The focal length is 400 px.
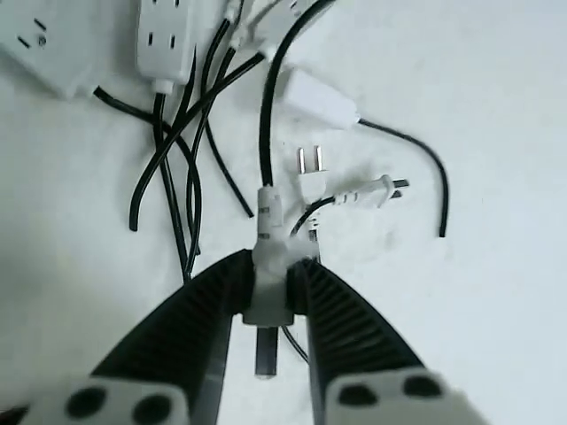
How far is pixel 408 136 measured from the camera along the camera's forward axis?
28.1 centimetres

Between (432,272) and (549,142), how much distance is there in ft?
0.489

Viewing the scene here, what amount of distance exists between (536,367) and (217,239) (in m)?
0.277

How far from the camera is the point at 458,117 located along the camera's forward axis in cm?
29.8

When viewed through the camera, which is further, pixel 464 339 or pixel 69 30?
pixel 464 339

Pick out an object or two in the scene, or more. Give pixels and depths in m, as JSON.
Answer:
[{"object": "outlet sockets", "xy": [169, 34], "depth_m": 0.220}, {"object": "dark stub", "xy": [264, 353], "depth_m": 0.133}, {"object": "white plug", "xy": [269, 266], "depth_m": 0.132}]

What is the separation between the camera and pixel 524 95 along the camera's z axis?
1.034 feet

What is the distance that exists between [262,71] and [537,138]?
0.227 metres

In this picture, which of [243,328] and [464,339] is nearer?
[243,328]

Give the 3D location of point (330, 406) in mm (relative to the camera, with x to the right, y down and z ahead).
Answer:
(7, 35, 73)

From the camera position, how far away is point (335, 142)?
0.269 metres

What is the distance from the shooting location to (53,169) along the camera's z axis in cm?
22.0

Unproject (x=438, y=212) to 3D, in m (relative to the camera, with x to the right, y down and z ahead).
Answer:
(0.107, -0.001, 0.294)

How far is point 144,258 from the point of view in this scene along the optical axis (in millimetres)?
235

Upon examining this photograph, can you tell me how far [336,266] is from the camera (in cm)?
27.1

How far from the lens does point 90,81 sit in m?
0.224

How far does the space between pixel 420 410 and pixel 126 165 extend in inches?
8.22
